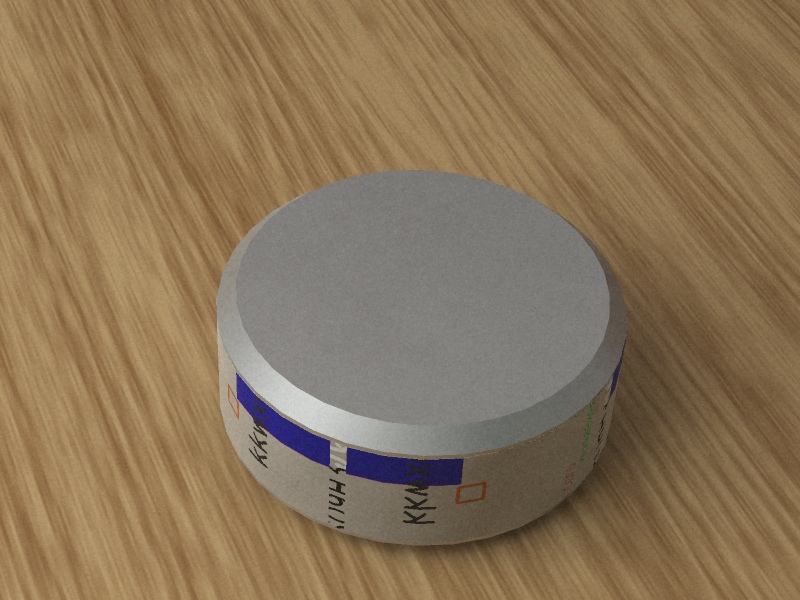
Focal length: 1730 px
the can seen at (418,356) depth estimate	0.341 metres
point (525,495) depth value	0.344 metres
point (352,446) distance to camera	0.329 metres
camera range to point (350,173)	0.437 metres
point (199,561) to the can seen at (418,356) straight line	0.060 metres
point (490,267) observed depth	0.361 metres
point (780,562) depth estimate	0.352 metres
